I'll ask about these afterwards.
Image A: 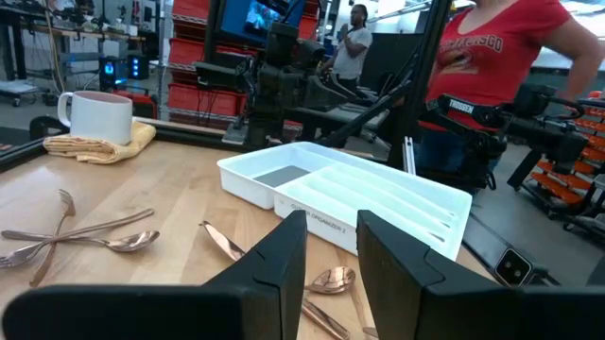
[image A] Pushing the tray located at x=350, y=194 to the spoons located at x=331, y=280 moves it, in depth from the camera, closer
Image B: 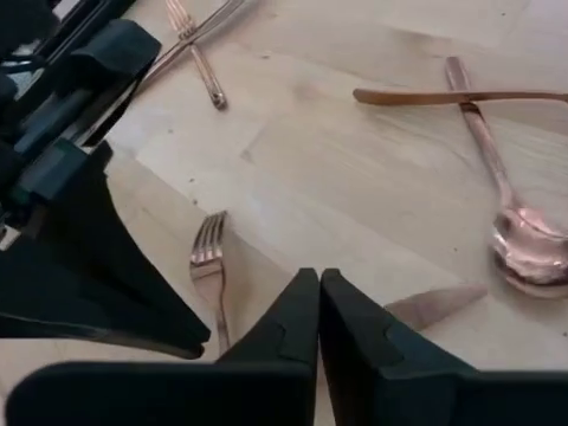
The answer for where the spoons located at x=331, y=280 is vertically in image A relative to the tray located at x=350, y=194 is down.
